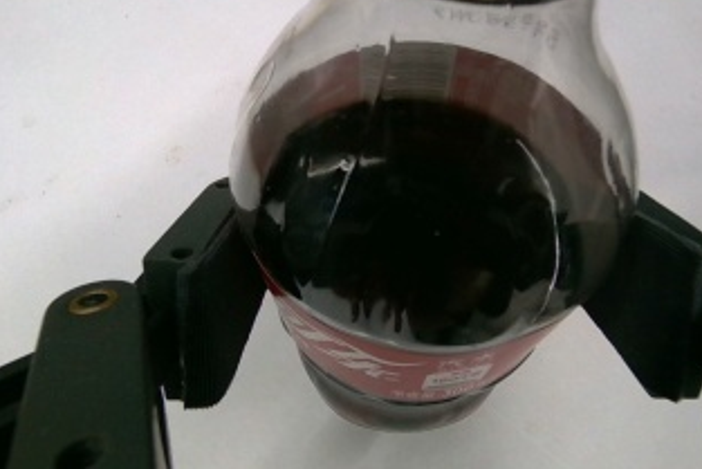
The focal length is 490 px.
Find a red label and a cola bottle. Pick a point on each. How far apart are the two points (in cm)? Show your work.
Red label: pixel (395, 373), depth ≈ 8.2 cm
Cola bottle: pixel (431, 171), depth ≈ 6.7 cm
Difference in the image plane ≈ 3.4 cm
Depth difference = 8.2 − 6.7 = 1.5 cm
Distance = √(difference in the image plane² + depth difference²) = √(3.4² + 1.5²) = 3.7 cm
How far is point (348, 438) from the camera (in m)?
0.182
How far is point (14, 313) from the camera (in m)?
0.199
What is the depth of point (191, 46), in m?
0.289
